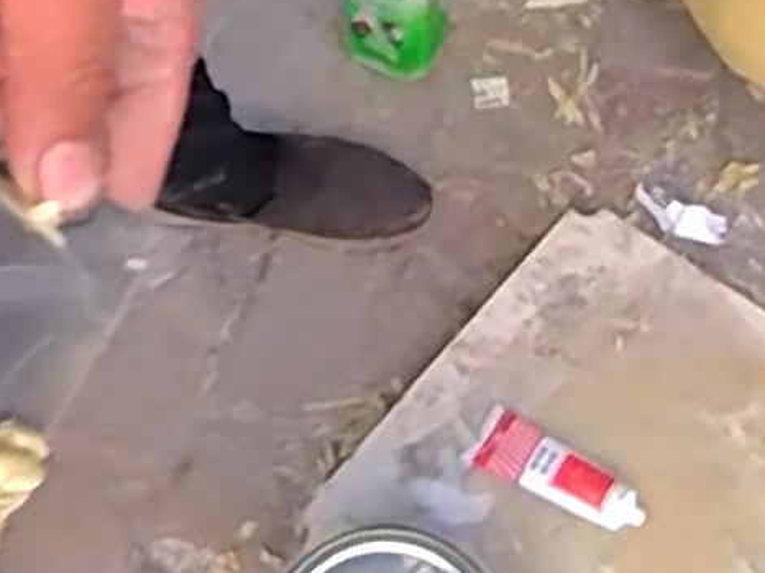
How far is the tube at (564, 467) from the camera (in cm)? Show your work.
Edge pixels: (478, 436), (646, 515)
Physical size ~ 14.2 cm
Size in the image = sqrt((646 - 478)**2 + (515 - 436)**2) = 186 px
Focal length ~ 1260 px
Distance = focal length * physical size / size in the image = 1260 * 14.2 / 186 = 96.2 cm
